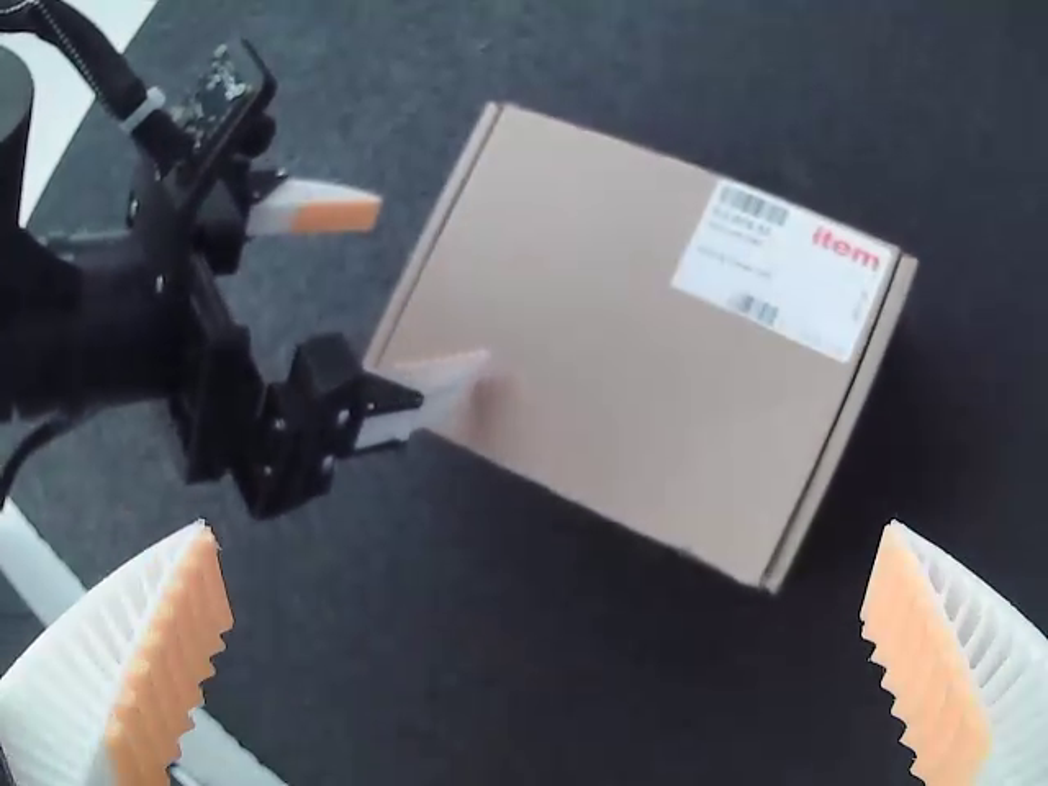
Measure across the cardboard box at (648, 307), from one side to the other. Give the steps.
Real size ≈ 12.6 cm
Opposite edges: (562, 494), (711, 173)
Size in the image = √((711 − 562)² + (494 − 173)²) = 354 px
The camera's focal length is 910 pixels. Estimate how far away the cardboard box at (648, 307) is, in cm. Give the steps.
Distance = focal length × real size ÷ size in the image = 910 × 12.6 ÷ 354 = 32.4 cm
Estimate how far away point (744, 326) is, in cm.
29.5
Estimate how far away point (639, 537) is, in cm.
38.9
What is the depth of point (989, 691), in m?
0.092
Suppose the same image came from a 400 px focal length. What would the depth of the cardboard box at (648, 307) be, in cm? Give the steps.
Distance = focal length × real size ÷ size in the image = 400 × 12.6 ÷ 354 = 14.2 cm
